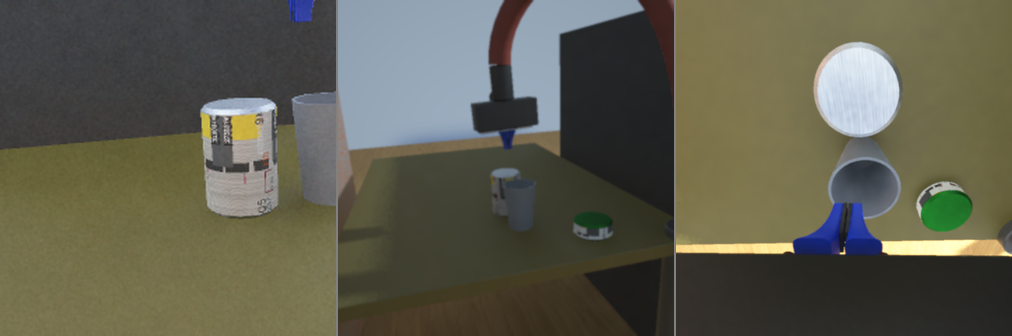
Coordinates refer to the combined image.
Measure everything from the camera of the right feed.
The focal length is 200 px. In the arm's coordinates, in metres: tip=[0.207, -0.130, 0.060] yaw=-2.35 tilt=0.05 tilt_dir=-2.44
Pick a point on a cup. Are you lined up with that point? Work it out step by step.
Cup: at (865, 179)
Spot straight below the gripper: (851, 160)
Error right in the picture ≈ 0.018 m
Error up in the picture ≈ -0.061 m
Picture right, in the arm's axes = (cos(yaw), sin(yaw)) = (cos(-2.35), sin(-2.35)) = (-0.703, -0.711)
Picture up, in the arm's axes = (-sin(yaw), cos(yaw)) = (0.711, -0.703)
Move = error right · picture right + error up · picture up = 0.018 · (-0.703, -0.711) + (-0.061) · (0.711, -0.703) = (-0.056, 0.030) m
New position = tip + move = (0.207, -0.130) + (-0.056, 0.030) = (0.151, -0.100) m
Distance to move = √((-0.056)² + 0.030²) = 0.064 m
Lined up (within 0.02 m)? 0.064 ≥ 0.02, so no
